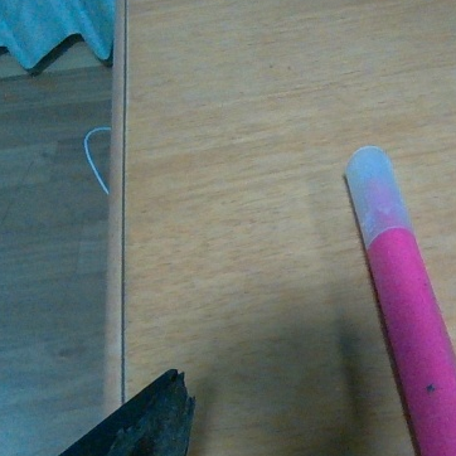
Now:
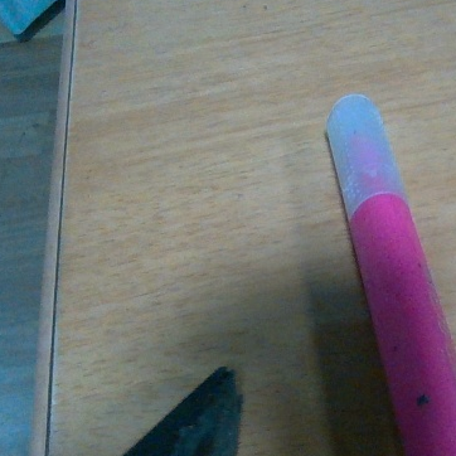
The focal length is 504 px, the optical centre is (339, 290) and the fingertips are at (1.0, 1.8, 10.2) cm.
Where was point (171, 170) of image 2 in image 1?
[215, 206]
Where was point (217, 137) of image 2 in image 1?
[252, 178]
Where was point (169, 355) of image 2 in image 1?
[220, 358]
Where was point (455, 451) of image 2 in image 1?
out of view
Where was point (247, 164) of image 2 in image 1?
[279, 201]
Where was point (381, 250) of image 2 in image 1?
[394, 272]
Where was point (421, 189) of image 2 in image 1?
[424, 223]
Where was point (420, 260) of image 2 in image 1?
[426, 281]
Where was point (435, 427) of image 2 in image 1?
[440, 409]
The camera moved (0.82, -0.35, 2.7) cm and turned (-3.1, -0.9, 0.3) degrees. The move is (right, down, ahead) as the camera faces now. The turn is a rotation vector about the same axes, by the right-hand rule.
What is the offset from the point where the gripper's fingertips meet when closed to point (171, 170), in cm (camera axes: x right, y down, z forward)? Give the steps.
Match in image 1: (215, 206)
Lens distortion: small
Without the rotation = (215, 206) rotated by (3.1, 0.9, -0.3) degrees = (222, 179)
Shift in x = 222 - 171 = 51 px
Pixels from centre = 222 - 339 = -117 px
Depth = (focal length × move right - pixels from centre × move ahead) / shift = (504 × 0.82 - (-117) × 2.7) / 51 = (413.28 - (-315.9)) / 51 = 729.18 / 51 = 14.3 cm
Right of the camera = (x - centre x) × depth / focal length = (171 - 339) × 14.3 / 504 = -4.8 cm
Down from the camera = (y - centre y) × depth / focal length = (170 - 290) × 14.3 / 504 = -3.4 cm
Offset = (right, down, depth) - fingertips = (-4.8, -3.4, 14.3) - (1.0, 1.8, 10.2) = (-5.8, -5.2, 4.1) cm
Between the fingers? no
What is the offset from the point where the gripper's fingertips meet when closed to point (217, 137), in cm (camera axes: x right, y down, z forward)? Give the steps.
Match in image 1: (252, 178)
Lens distortion: small
Without the rotation = (252, 178) rotated by (3.1, 0.9, -0.3) degrees = (258, 150)
Shift in x = 258 - 217 = 41 px
Pixels from centre = 258 - 339 = -81 px
Depth = (focal length × move right - pixels from centre × move ahead) / shift = (504 × 0.82 - (-81) × 2.7) / 41 = (413.28 - (-218.7)) / 41 = 631.98 / 41 = 15.4 cm
Right of the camera = (x - centre x) × depth / focal length = (217 - 339) × 15.4 / 504 = -3.7 cm
Down from the camera = (y - centre y) × depth / focal length = (137 - 290) × 15.4 / 504 = -4.7 cm
Offset = (right, down, depth) - fingertips = (-3.7, -4.7, 15.4) - (1.0, 1.8, 10.2) = (-4.7, -6.5, 5.2) cm
Between the fingers? no
